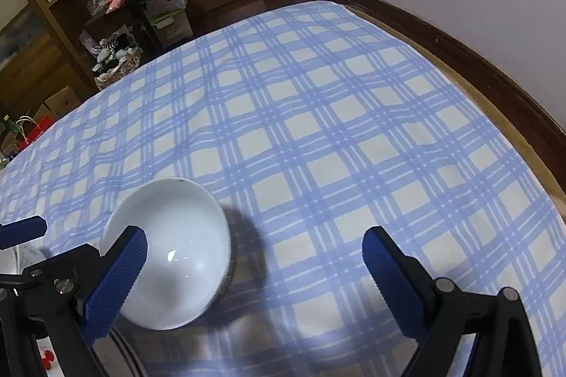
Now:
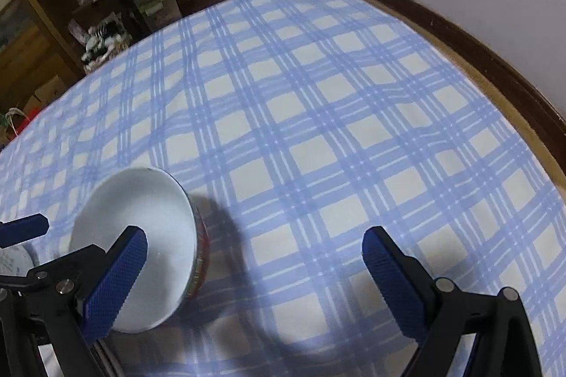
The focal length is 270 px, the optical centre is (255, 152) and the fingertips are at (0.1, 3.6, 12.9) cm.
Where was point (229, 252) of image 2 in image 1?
[252, 257]
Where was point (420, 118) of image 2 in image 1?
[424, 137]
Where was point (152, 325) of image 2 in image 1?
[179, 324]
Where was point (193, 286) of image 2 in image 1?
[225, 286]
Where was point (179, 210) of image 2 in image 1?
[209, 219]
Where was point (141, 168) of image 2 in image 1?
[173, 179]
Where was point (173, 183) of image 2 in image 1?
[205, 194]
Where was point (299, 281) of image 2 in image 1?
[317, 281]
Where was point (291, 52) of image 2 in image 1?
[306, 74]
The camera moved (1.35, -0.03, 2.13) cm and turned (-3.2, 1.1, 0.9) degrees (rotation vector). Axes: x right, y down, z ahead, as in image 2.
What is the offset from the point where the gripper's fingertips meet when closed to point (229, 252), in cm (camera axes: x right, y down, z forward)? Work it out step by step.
Same point in image 1: (252, 257)
Lens distortion: too large to triangulate
Estimated depth ≈ 17.6 cm
Right of the camera ≈ -1.8 cm
Down from the camera ≈ 6.9 cm
From the fingertips = (right, down, depth) − fingertips = (-1.8, 6.9, 17.6) − (0.1, 3.6, 12.9) = (-1.9, 3.3, 4.7) cm
If I closed now, would that point be between the fingertips? no
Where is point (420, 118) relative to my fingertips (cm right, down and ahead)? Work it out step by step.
Same point in image 1: (424, 137)
Lens distortion: too large to triangulate
Estimated depth ≈ 19.6 cm
Right of the camera ≈ 14.0 cm
Down from the camera ≈ -2.9 cm
From the fingertips = (right, down, depth) − fingertips = (14.0, -2.9, 19.6) − (0.1, 3.6, 12.9) = (13.9, -6.5, 6.7) cm
If I closed now, would that point be between the fingertips? no
